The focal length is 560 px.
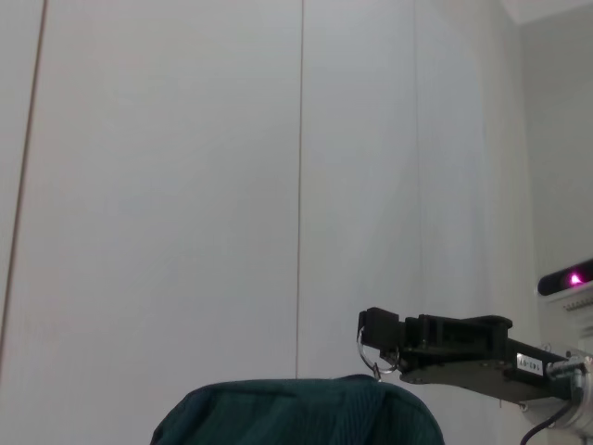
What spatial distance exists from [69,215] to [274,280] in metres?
0.284

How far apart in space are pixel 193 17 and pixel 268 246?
288 mm

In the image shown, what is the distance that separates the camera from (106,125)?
0.549 m

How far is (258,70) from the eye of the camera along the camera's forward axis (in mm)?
746

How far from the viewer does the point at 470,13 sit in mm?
1443

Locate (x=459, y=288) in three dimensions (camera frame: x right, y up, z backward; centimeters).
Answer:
(34.8, -13.1, -117.2)

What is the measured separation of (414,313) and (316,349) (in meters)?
0.298

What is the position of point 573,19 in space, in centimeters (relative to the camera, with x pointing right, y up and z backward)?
(87.3, 63.9, -175.9)

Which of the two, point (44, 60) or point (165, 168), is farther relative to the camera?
point (165, 168)

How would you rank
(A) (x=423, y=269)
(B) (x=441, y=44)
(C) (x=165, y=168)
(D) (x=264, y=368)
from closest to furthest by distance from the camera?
(C) (x=165, y=168)
(D) (x=264, y=368)
(A) (x=423, y=269)
(B) (x=441, y=44)

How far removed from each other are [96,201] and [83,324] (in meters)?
0.113

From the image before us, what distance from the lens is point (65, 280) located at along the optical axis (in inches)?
19.51

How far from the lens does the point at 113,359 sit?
1.716 ft

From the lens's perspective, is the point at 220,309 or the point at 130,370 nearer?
the point at 130,370

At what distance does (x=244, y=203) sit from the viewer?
68.9 centimetres

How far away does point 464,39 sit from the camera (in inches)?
54.59

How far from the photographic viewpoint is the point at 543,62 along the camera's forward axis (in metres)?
1.782

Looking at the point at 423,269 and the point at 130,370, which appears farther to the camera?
the point at 423,269

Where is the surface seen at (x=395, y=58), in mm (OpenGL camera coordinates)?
(198, 315, -1074)

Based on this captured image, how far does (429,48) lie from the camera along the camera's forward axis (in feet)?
3.972

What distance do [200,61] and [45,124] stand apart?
22.2 cm

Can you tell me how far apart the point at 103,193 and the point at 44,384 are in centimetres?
17.6

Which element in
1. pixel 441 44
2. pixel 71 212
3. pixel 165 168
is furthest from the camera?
pixel 441 44
